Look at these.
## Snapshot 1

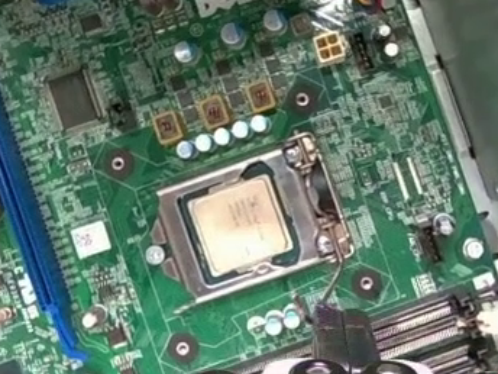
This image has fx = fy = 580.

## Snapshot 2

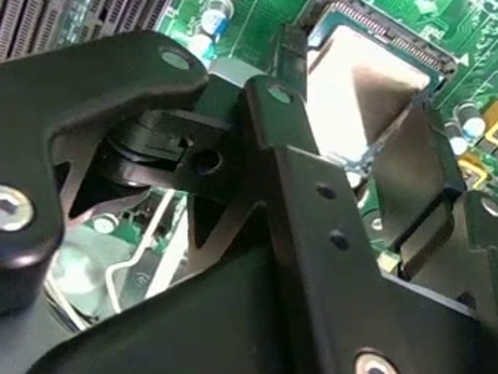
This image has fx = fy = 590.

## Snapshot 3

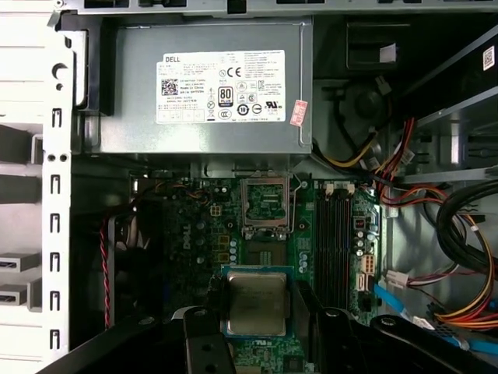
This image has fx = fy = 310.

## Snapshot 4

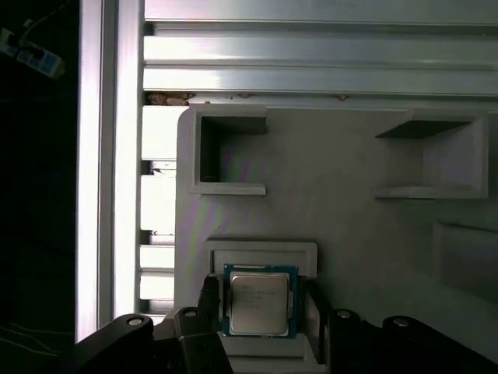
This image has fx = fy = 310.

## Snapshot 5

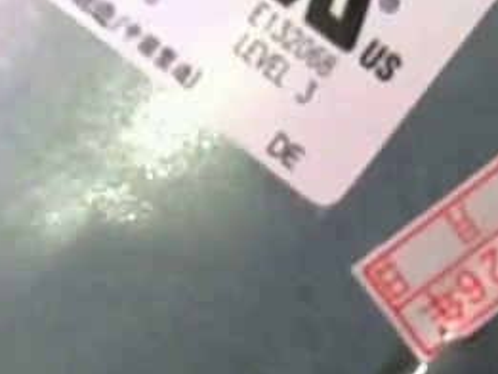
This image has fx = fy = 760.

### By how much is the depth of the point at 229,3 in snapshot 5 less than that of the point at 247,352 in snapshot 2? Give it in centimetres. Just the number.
2.6

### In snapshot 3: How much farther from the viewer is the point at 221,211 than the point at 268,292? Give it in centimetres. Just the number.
16.9

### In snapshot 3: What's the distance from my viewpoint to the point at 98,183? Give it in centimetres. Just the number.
21.2

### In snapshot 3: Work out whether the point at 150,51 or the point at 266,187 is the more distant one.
point at 266,187

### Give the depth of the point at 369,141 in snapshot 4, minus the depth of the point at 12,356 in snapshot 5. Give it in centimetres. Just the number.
12.4

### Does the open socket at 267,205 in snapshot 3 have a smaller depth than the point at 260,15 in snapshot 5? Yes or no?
no

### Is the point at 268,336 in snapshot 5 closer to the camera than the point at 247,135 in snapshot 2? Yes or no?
yes

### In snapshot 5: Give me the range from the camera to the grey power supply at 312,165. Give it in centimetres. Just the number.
4.2

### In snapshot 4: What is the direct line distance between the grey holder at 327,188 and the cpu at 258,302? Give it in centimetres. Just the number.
7.0

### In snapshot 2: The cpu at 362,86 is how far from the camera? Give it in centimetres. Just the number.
15.0

